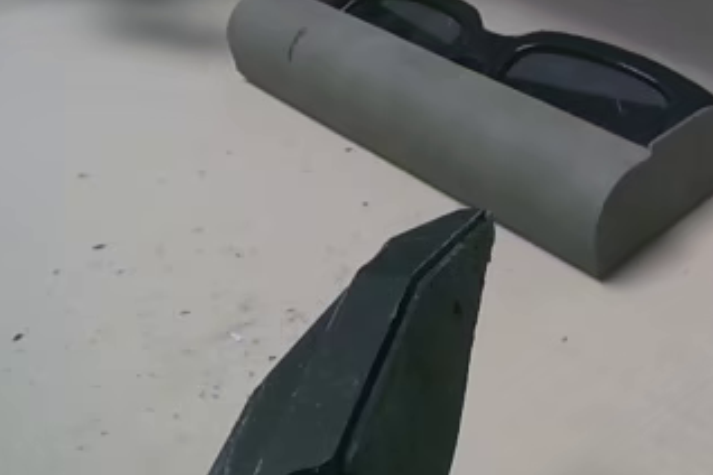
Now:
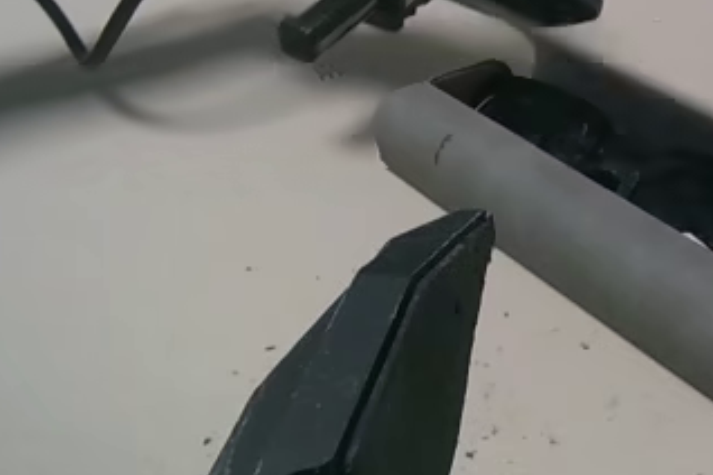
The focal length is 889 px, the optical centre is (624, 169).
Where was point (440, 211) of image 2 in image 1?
[298, 114]
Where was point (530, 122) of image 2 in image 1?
[392, 17]
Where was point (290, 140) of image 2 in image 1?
[138, 55]
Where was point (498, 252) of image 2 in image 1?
[358, 147]
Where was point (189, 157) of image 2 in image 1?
[22, 73]
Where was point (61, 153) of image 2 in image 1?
out of view
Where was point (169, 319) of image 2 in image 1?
out of view
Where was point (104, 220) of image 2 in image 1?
out of view
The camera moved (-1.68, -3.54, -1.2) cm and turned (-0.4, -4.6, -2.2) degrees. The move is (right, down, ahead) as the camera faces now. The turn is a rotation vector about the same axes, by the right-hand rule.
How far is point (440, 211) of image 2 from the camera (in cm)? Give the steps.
Same point in image 1: (298, 114)
Lens distortion: small
Without the rotation = (298, 114) rotated by (0.4, 4.6, 2.2) degrees = (379, 98)
Parallax in y = 98 - 211 = -113 px
Pixels from centre = 98 - 169 = -71 px
Depth = (focal length · move down - pixels from centre · move ahead) / parallax = (889 · (-3.54) - (-71) · (-1.2)) / (-113) = (-3147.06 - 85.2) / (-113) = -3232.26 / (-113) = 28.6 cm
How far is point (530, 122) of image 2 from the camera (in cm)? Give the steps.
Same point in image 1: (392, 17)
Lens distortion: small
Without the rotation = (392, 17) rotated by (0.4, 4.6, 2.2) degrees = (473, 6)
Parallax in y = 6 - 122 = -116 px
Pixels from centre = 6 - 169 = -163 px
Depth = (focal length · move down - pixels from centre · move ahead) / parallax = (889 · (-3.54) - (-163) · (-1.2)) / (-116) = (-3147.06 - 195.6) / (-116) = -3342.66 / (-116) = 28.8 cm
